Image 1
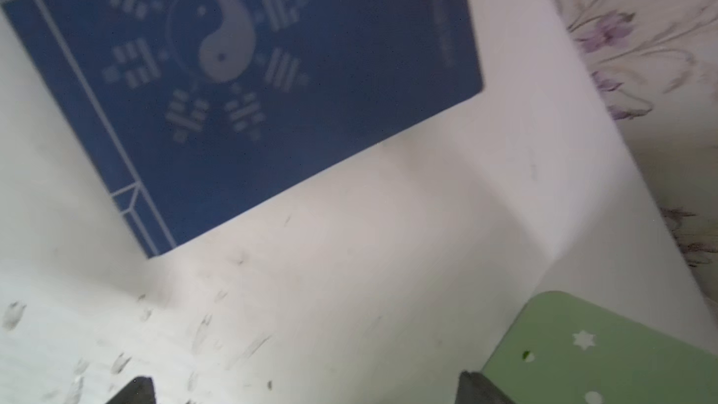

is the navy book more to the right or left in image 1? left
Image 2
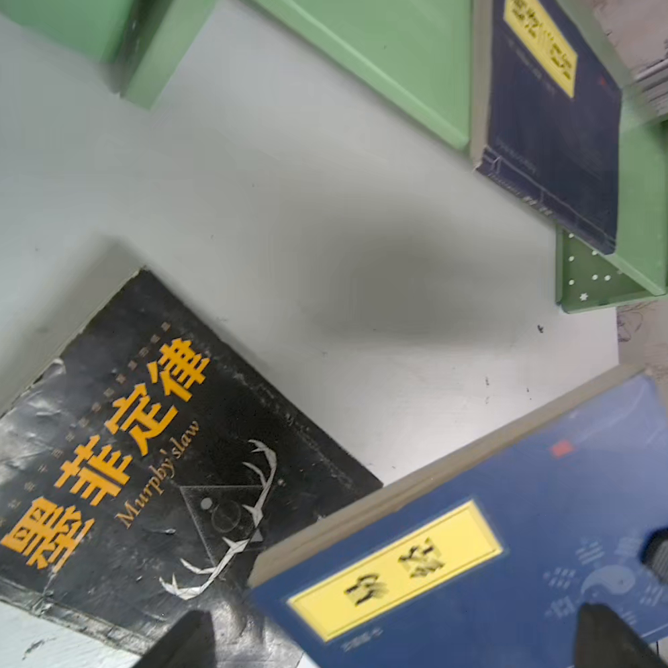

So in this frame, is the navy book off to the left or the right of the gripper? right
